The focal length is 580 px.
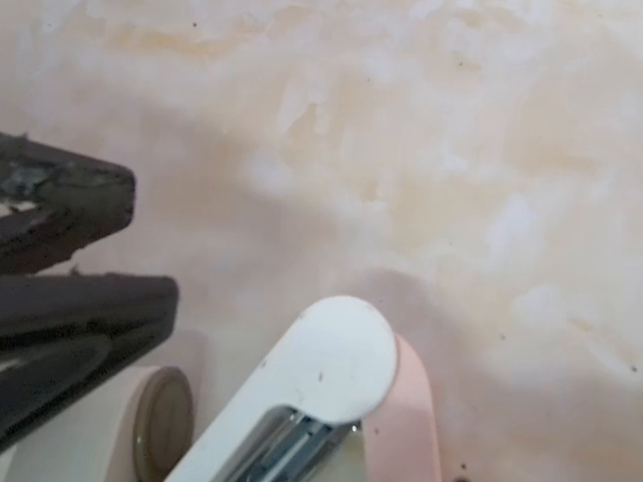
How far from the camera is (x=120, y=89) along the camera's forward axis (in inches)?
8.26

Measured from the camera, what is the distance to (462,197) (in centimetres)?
16.7

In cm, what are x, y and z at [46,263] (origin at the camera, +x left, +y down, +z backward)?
(5.5, 0.4, -12.4)

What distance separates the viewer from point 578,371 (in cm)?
14.3

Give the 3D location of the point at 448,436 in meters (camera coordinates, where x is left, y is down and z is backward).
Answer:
(-0.032, 0.045, -0.145)

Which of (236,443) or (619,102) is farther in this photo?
(619,102)

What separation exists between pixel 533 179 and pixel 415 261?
4.2 cm

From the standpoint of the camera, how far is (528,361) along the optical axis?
0.482ft

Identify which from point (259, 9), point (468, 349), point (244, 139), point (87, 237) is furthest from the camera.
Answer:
point (259, 9)

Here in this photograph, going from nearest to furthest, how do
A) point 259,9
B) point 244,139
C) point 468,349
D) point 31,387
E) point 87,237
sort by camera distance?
point 31,387
point 87,237
point 468,349
point 244,139
point 259,9

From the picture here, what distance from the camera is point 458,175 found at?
170mm

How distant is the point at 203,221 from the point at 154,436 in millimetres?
63

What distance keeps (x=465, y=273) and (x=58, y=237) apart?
0.100 meters

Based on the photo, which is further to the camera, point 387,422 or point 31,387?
point 387,422

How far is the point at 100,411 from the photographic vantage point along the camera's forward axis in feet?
0.436

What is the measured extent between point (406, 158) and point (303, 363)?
72mm

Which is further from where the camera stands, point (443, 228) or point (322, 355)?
point (443, 228)

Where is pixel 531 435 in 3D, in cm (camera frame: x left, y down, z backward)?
(-5.2, 4.4, -14.1)

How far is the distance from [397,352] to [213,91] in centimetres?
11.4

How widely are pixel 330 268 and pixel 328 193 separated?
2.3 cm

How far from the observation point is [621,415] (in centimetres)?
13.8

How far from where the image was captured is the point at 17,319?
0.084 m

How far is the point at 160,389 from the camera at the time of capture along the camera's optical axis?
0.145 m
